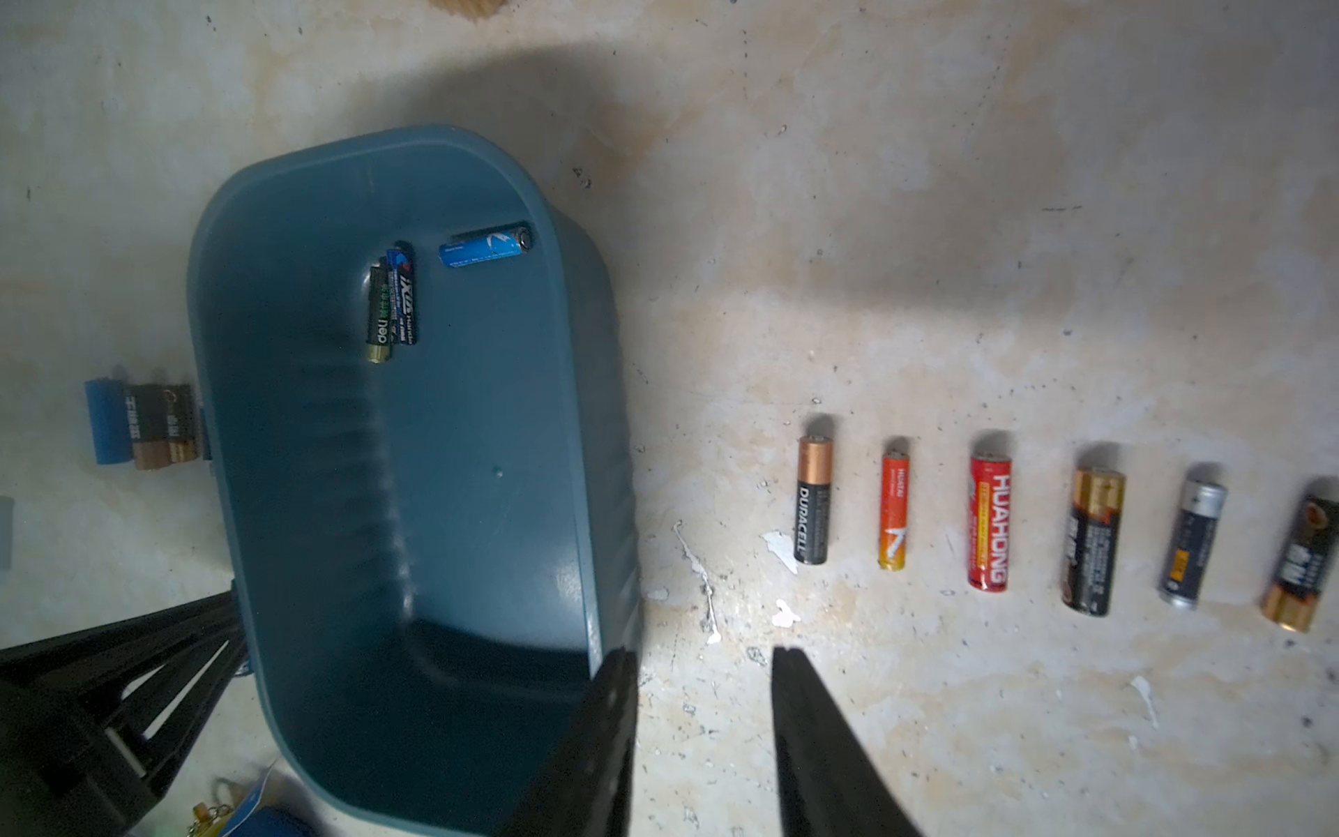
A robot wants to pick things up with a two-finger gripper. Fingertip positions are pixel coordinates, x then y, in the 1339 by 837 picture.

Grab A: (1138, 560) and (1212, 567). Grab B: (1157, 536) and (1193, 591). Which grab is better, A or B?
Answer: A

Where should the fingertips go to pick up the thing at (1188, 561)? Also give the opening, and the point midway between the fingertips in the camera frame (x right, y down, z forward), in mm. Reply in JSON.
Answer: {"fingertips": [[1133, 531], [1234, 546]], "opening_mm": 31, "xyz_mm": [180, 43, 168]}

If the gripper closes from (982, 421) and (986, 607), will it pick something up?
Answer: Yes

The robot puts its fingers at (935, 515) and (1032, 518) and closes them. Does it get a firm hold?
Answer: Yes

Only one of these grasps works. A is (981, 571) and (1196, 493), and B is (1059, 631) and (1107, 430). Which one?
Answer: B

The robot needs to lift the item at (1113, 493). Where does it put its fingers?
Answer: [[1031, 529], [1140, 539]]

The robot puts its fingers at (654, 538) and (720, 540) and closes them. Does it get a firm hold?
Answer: No

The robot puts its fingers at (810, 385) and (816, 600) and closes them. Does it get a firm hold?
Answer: Yes

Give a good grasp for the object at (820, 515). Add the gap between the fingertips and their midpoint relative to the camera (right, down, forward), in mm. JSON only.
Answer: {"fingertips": [[769, 492], [856, 499]], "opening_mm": 35, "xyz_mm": [55, 33, 197]}

